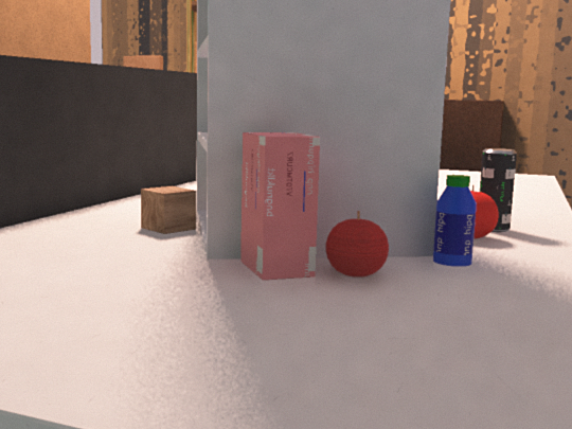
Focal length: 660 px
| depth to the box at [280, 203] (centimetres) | 76.9 |
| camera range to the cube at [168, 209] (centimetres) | 102.0 |
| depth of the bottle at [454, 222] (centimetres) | 86.5 |
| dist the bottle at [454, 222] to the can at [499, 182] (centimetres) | 27.1 |
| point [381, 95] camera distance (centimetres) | 87.2 |
